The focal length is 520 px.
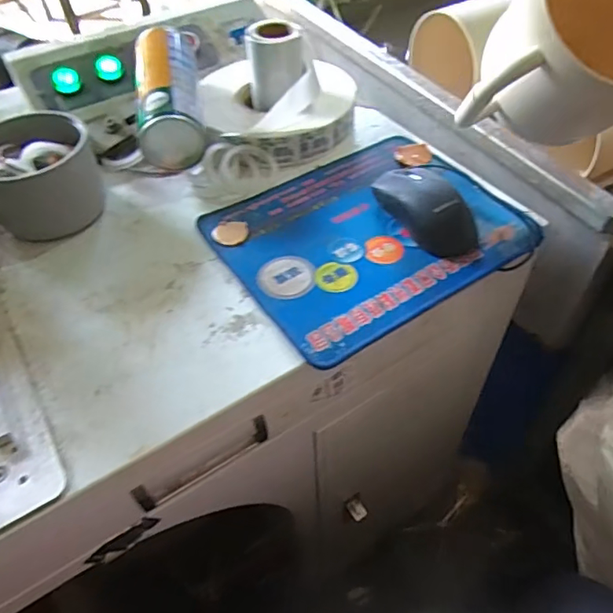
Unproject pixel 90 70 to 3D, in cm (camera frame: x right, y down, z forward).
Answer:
(-24.7, -27.0, 59.7)

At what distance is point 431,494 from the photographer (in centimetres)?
94.9

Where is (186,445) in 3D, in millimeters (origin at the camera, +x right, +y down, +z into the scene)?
(-85, 98, 371)

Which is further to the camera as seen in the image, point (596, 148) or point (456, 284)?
point (596, 148)

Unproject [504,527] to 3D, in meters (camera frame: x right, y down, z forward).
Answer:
(0.370, 0.414, 0.977)

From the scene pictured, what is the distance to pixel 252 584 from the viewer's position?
0.941 meters

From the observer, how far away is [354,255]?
0.463 metres

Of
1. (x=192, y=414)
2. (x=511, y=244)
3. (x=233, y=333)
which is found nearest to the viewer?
(x=192, y=414)

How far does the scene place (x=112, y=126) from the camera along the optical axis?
0.572 metres

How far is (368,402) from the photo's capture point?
1.694 feet

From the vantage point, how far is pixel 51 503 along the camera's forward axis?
32.7 cm

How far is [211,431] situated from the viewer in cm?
37.9

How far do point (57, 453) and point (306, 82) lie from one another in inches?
16.20

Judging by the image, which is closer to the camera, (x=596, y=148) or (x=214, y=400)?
(x=214, y=400)

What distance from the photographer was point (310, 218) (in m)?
0.500

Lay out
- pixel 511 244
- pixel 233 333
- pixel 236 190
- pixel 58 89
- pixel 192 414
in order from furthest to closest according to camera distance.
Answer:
1. pixel 58 89
2. pixel 236 190
3. pixel 511 244
4. pixel 233 333
5. pixel 192 414

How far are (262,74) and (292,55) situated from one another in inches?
1.49

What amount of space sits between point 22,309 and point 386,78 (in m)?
0.505

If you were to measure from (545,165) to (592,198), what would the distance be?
0.198 ft

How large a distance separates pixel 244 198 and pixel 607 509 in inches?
19.59

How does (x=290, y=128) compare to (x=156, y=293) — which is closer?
(x=156, y=293)

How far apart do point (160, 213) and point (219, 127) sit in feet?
0.380

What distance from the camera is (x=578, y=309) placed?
0.582 metres
